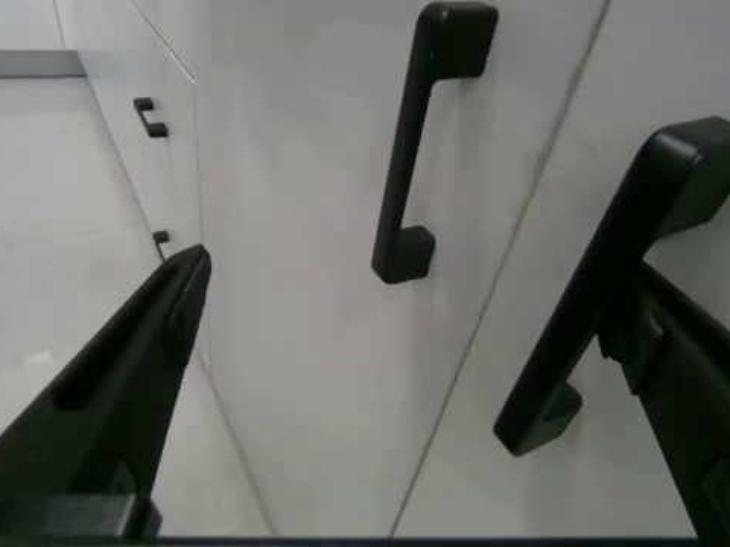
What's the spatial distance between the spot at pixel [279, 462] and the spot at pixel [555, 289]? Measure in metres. 0.420m
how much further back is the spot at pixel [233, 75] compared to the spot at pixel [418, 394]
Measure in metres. 0.132m
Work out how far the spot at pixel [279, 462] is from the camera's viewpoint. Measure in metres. 0.495m
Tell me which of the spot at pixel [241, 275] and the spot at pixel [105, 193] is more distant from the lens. the spot at pixel [105, 193]
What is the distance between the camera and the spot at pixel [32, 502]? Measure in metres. 0.060m
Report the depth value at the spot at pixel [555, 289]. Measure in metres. 0.146m
